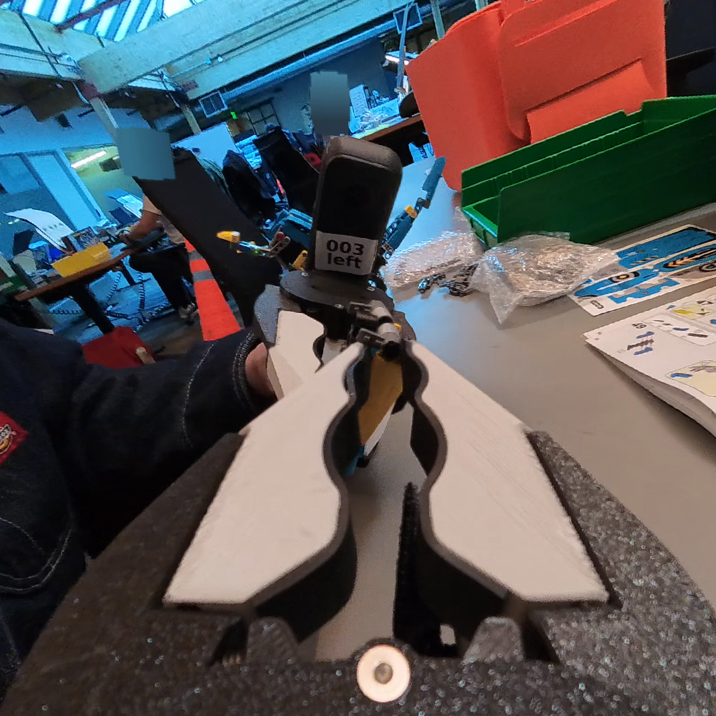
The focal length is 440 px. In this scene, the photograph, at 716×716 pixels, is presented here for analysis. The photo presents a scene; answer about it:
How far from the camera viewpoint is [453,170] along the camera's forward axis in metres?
0.94

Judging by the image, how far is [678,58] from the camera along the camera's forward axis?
0.83m

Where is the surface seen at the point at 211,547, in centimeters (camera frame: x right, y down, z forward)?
(-2.3, 3.1, 7.0)

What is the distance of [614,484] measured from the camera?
0.24m

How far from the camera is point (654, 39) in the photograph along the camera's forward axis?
64.4cm

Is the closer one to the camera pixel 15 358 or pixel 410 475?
pixel 410 475

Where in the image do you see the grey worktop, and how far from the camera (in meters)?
(574, 378), 0.336 meters

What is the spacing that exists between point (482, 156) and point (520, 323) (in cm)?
42.5

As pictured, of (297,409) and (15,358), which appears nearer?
(297,409)

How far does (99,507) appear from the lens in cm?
39.8

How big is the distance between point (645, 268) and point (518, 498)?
46.8 centimetres

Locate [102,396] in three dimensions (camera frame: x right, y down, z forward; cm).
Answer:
(-22.1, 3.7, 40.4)

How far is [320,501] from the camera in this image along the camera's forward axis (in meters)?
0.08

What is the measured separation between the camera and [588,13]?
2.014 feet

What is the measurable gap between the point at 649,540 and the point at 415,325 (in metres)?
0.47

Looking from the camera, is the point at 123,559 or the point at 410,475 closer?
the point at 123,559

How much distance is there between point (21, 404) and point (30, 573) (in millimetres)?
116

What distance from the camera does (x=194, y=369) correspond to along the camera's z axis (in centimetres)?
37.3
